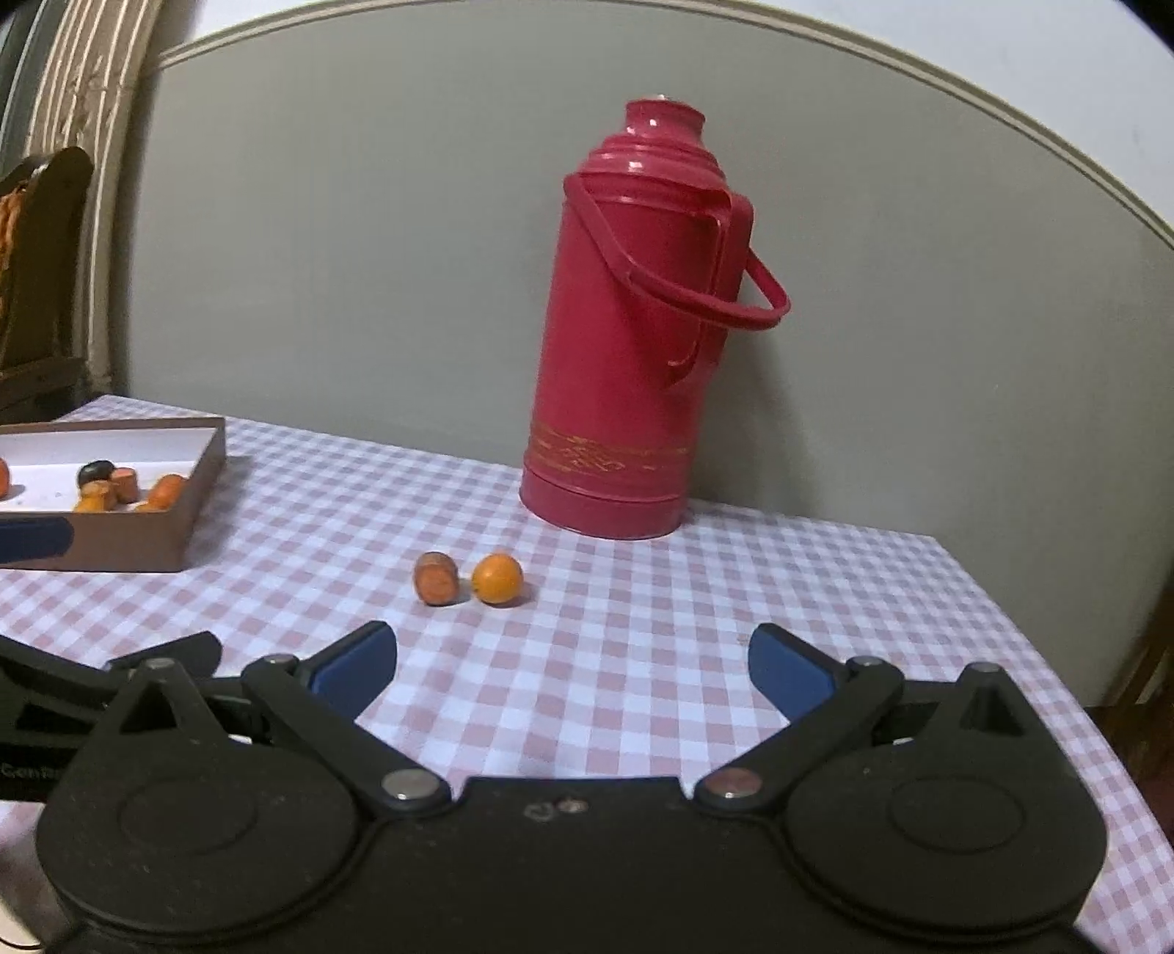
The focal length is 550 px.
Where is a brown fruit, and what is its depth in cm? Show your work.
Position in the image: (435, 578)
Edges: (436, 552), (436, 606)
Size in pixels = 606 − 552 = 54 px
Real size ≈ 3.3 cm
Depth = focal length × real size ÷ size in pixels = 550 × 3.3 ÷ 54 = 33.6 cm
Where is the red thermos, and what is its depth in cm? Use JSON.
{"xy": [632, 330], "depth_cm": 38.9}
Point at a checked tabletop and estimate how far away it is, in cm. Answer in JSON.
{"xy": [661, 624], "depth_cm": 34.8}
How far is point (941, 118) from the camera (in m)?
0.40
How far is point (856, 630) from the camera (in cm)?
36.3
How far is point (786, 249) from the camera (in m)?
0.49
